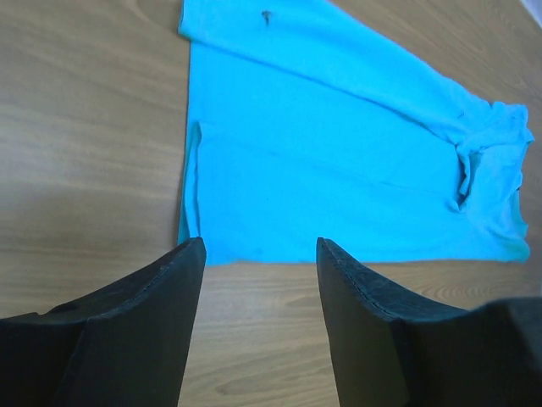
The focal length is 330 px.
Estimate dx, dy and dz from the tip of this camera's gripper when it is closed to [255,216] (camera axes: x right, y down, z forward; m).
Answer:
(-0.009, -0.009, 0.131)

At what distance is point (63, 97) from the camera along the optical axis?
0.202 meters

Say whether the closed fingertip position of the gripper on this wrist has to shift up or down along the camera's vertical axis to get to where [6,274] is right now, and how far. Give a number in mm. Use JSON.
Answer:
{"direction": "down", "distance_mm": 22}

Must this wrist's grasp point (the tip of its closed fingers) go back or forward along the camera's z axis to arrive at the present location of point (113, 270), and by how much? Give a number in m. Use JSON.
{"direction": "forward", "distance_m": 0.072}

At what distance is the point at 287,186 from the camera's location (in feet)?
0.982

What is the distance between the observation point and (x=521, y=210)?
0.612m

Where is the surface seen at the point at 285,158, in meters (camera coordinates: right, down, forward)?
(0.011, -0.045, 0.297)

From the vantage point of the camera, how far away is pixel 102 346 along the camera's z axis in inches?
2.43

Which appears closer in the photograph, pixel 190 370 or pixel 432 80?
pixel 190 370

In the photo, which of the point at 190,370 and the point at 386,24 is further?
the point at 386,24

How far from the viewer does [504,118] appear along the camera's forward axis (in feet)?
1.705

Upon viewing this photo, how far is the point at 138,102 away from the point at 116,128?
0.95 inches

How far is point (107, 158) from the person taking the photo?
218mm

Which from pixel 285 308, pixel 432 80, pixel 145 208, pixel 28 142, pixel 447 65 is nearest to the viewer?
pixel 28 142

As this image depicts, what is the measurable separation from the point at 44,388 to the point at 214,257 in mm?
210

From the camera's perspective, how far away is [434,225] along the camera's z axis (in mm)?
435

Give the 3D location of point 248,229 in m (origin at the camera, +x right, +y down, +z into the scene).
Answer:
(-0.021, 0.018, 0.277)

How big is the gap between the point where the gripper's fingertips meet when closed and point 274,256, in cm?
14.7

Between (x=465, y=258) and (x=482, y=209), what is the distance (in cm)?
7.7

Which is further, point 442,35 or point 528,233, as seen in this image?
point 528,233

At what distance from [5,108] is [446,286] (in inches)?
20.36

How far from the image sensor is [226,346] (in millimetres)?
273

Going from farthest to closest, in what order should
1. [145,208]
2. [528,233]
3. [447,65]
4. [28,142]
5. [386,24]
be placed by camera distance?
1. [528,233]
2. [447,65]
3. [386,24]
4. [145,208]
5. [28,142]

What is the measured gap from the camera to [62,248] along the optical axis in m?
0.205

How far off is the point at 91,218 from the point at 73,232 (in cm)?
1.3

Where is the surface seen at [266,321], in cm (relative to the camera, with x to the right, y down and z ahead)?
(-0.6, 10.1, 29.4)
